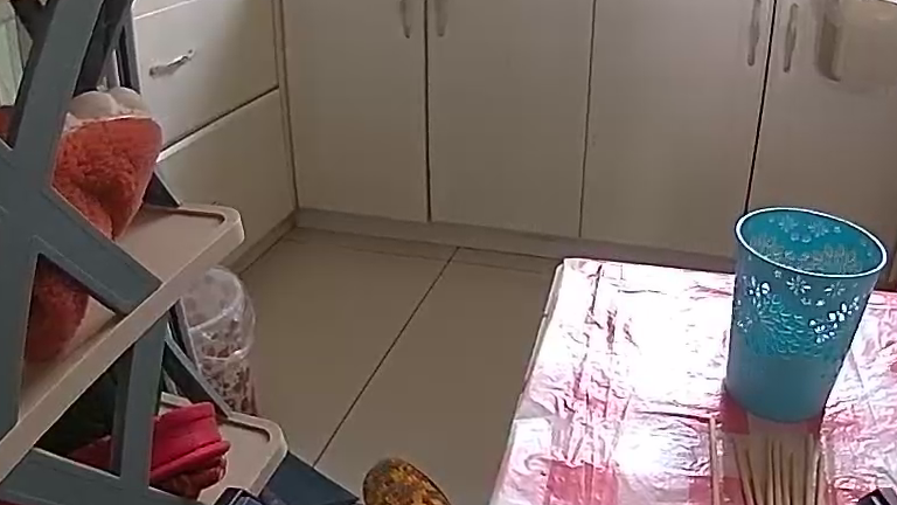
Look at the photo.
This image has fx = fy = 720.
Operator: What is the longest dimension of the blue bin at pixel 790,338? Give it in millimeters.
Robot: 196mm
